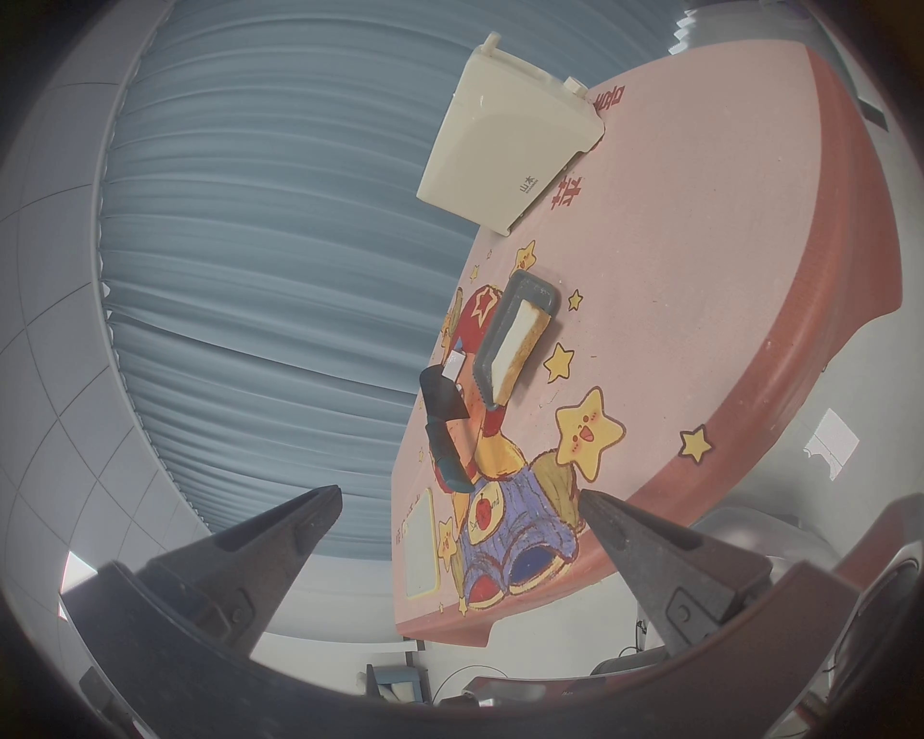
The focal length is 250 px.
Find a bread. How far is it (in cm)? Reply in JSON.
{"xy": [531, 322], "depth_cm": 21.5}
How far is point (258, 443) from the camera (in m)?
1.384
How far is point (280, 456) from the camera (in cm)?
148.5
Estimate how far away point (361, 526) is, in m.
2.216
